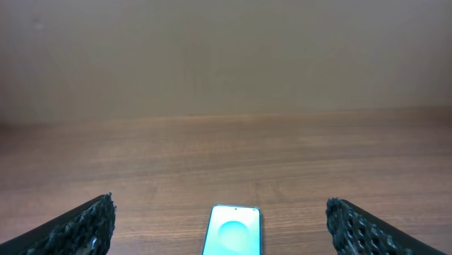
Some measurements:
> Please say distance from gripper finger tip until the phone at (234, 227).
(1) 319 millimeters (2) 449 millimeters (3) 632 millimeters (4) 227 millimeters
(4)
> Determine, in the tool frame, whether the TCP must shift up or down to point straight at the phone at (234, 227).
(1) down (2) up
(1)
